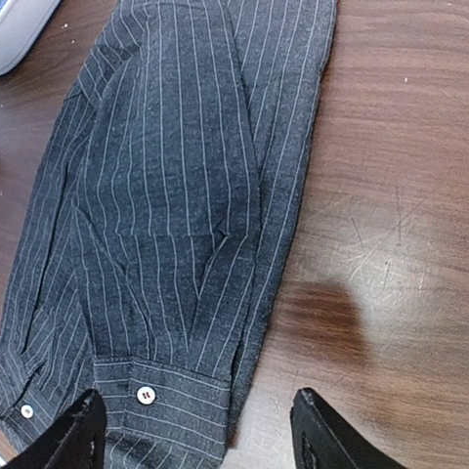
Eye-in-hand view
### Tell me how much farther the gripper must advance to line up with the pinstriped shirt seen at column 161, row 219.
112 millimetres

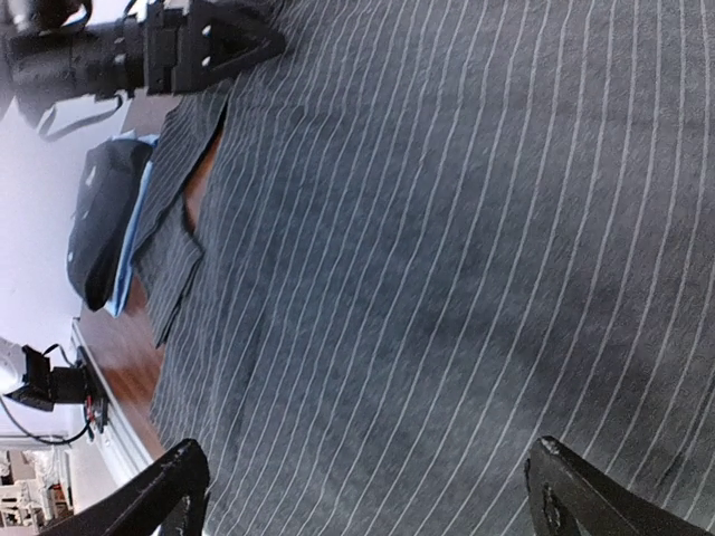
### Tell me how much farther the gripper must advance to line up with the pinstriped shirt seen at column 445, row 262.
93 millimetres

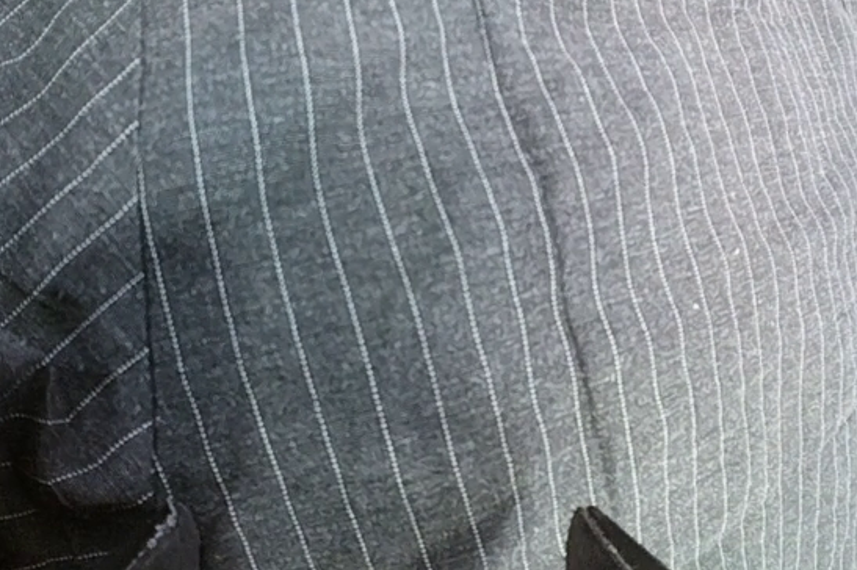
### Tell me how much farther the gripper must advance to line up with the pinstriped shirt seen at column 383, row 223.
40 millimetres

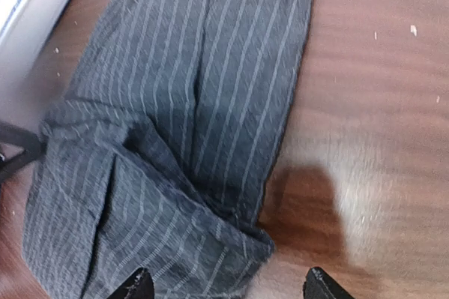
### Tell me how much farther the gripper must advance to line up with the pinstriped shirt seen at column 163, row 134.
90 millimetres

